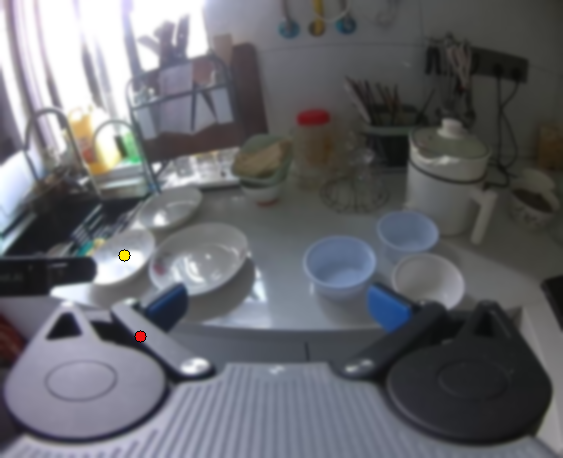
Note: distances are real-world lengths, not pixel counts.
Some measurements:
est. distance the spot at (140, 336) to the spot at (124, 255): 63.2 centimetres
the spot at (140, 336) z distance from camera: 6.6 centimetres
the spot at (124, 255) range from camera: 59.8 centimetres
